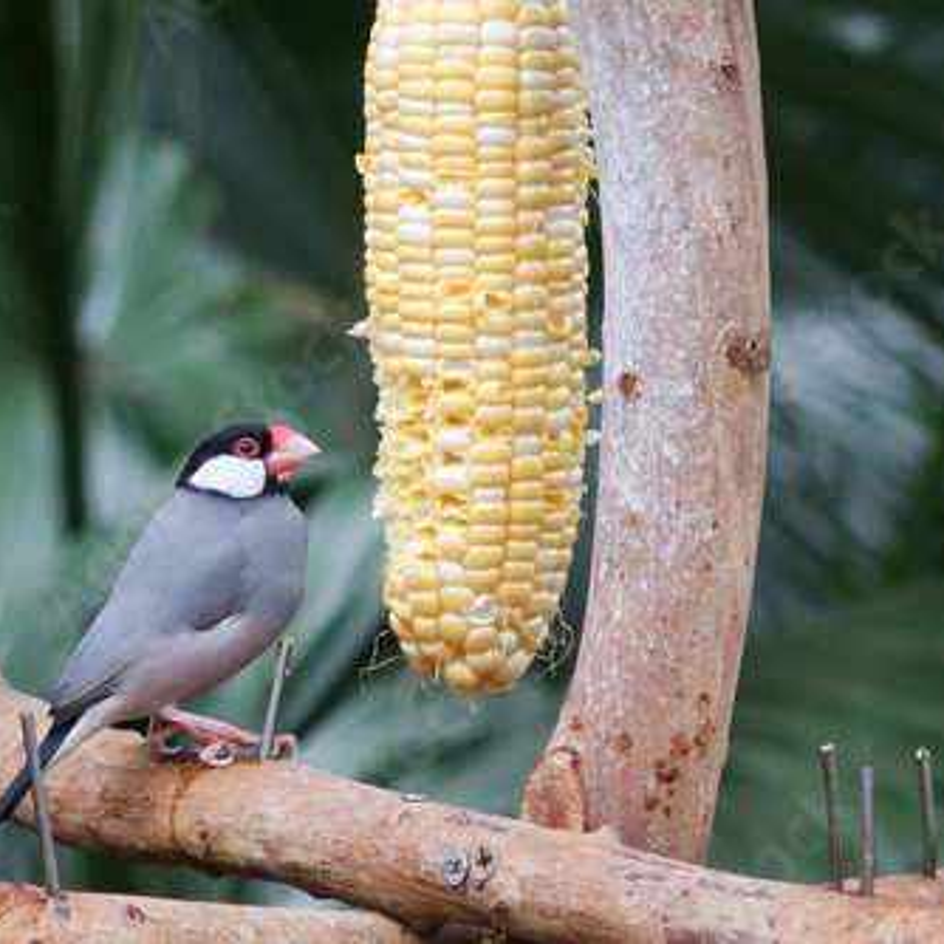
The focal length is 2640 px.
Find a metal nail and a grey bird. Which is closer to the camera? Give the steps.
Metal nail: at (40, 806), depth ≈ 63.5 cm
Grey bird: at (190, 603), depth ≈ 76.6 cm
Depths: 63.5 < 76.6
Closer to the camera: metal nail
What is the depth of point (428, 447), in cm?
74.8
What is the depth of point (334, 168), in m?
1.032
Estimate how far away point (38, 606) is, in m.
1.012
